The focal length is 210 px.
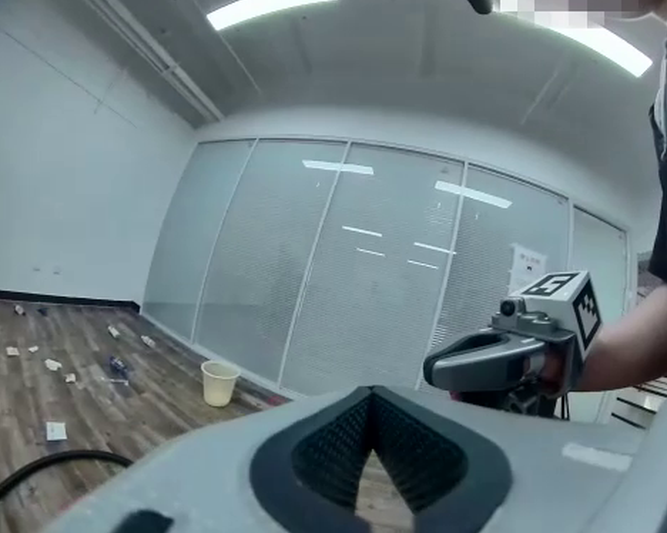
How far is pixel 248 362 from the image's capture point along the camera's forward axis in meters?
1.81

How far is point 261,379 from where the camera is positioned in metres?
1.73

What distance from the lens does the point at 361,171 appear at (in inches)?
72.56

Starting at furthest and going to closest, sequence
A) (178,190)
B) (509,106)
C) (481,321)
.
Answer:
1. (178,190)
2. (509,106)
3. (481,321)

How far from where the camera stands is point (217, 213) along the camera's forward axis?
7.206 feet

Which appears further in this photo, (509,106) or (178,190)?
(178,190)

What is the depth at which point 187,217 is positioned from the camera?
7.643 feet

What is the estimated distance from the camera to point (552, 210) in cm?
131.9

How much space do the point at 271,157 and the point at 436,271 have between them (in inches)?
76.55

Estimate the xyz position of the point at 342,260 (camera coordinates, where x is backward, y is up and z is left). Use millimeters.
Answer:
(-1738, 53, -73)

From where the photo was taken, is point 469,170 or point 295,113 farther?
point 295,113

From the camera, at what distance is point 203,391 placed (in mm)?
1355

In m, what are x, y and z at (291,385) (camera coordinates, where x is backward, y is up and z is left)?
(-1.675, -0.990, 0.377)

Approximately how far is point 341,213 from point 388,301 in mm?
831

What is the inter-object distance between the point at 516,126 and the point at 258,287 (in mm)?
2954

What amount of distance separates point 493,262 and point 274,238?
1.86 meters

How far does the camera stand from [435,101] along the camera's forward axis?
1.78 meters

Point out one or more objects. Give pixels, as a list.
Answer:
- glass wall (329, 280)
